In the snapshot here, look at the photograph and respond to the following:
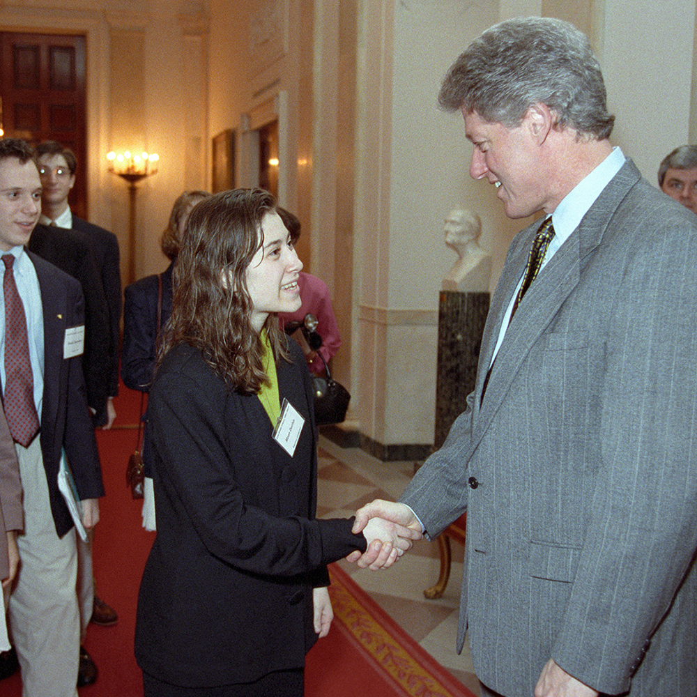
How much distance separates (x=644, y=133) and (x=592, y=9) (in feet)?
1.91

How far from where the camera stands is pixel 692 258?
116 cm

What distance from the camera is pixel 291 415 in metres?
1.78

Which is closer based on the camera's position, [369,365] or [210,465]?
[210,465]

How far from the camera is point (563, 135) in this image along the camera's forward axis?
1.42 m

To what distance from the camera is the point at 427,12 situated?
609 centimetres

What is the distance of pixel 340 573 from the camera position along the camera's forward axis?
416 centimetres

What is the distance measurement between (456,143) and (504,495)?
17.3 feet

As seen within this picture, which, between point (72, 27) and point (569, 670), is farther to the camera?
point (72, 27)

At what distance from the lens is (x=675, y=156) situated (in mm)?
3373

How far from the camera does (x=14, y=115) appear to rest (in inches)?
504

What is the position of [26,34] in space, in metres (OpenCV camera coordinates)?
(-5.21, -5.08, 12.70)

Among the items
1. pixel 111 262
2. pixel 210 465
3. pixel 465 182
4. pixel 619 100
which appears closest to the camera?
pixel 210 465

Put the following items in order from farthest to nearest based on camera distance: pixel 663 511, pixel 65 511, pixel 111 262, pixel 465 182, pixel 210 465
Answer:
1. pixel 465 182
2. pixel 111 262
3. pixel 65 511
4. pixel 210 465
5. pixel 663 511

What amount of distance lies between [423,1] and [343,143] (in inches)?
55.1

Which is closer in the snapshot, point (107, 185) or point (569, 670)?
point (569, 670)

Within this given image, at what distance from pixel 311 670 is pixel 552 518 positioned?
2.08 meters

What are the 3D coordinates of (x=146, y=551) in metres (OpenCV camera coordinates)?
(-1.12, 1.12, 4.33)

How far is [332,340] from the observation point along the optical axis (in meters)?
4.51

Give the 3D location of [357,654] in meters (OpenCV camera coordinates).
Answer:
(0.04, 1.26, 3.24)

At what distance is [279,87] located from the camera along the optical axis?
895cm

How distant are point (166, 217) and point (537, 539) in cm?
1238

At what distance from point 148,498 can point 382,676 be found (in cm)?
114
